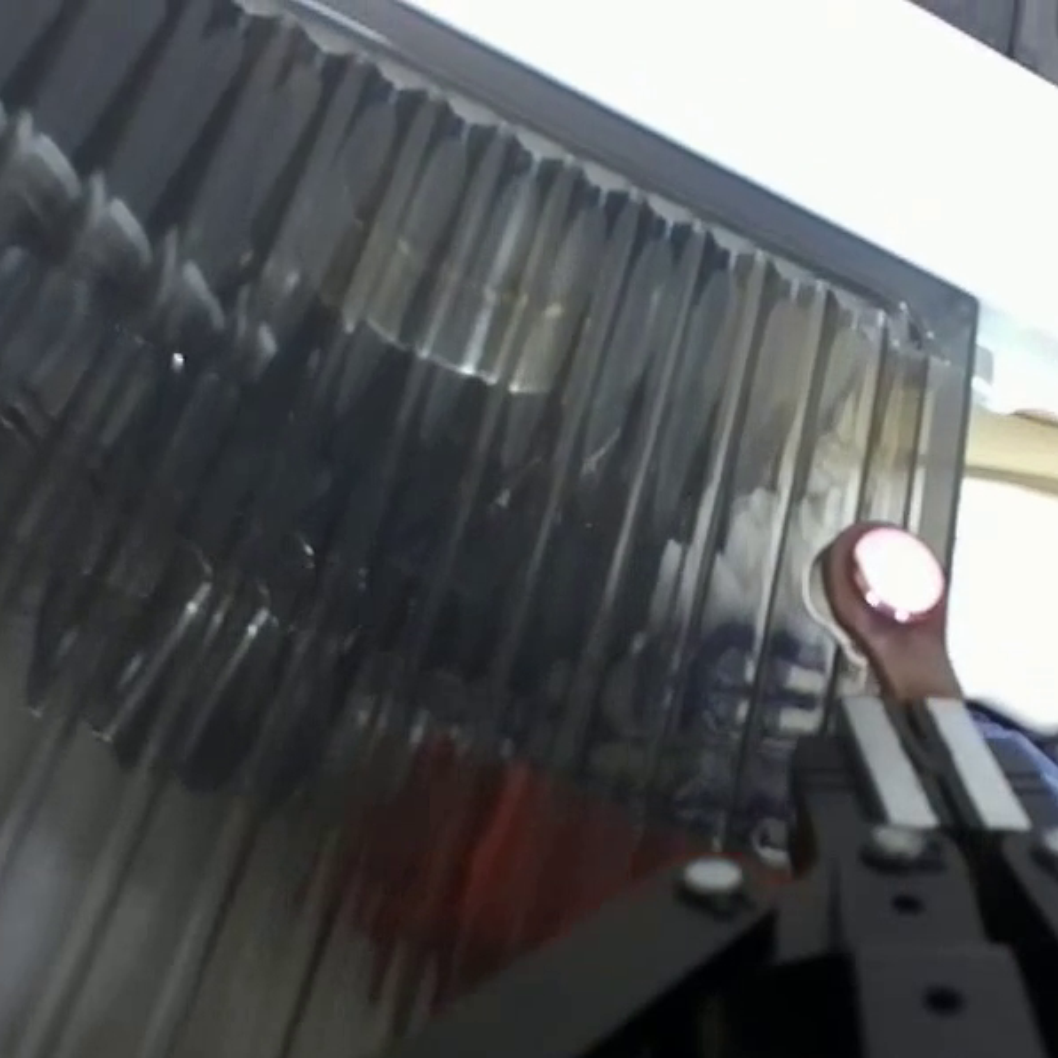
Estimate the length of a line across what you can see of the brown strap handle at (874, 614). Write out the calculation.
True size ≈ 1.7 cm
Opposite edges: (828, 620), (946, 606)
Size in pixels = √((946 − 828)² + (620 − 606)²) = 119 px
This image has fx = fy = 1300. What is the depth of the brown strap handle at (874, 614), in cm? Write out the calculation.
Distance from the camera = focal length × true size ÷ size in pixels = 1300 × 1.7 ÷ 119 = 18.6 cm
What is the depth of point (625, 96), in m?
0.209
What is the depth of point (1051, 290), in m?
0.230
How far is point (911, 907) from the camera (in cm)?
11.9
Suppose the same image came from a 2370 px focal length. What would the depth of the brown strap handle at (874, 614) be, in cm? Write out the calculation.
Distance from the camera = focal length × true size ÷ size in pixels = 2370 × 1.7 ÷ 119 = 33.9 cm
